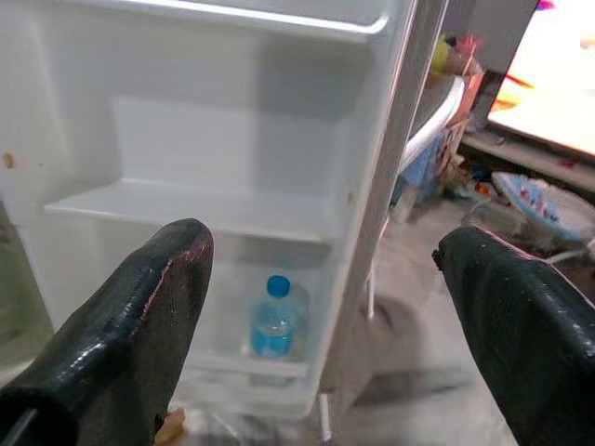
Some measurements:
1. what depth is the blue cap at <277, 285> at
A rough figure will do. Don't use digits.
Four hundred ninety-one millimetres.
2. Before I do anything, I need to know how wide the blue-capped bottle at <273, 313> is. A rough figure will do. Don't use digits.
Fifty-nine millimetres.
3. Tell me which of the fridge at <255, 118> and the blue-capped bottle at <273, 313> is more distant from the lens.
The blue-capped bottle.
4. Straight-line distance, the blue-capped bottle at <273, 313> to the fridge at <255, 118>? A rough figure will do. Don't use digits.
Two hundred fifty-nine millimetres.
